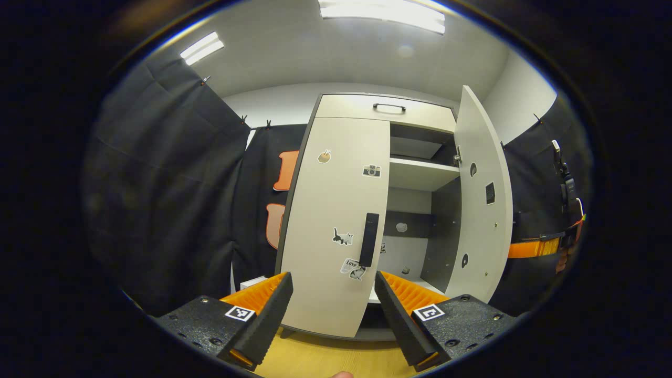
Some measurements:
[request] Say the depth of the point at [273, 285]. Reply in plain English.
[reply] Approximately 11.0cm.
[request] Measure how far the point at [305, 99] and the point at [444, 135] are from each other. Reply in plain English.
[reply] They're about 175.0cm apart.
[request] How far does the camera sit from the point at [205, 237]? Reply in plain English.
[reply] Its depth is about 74.8cm.
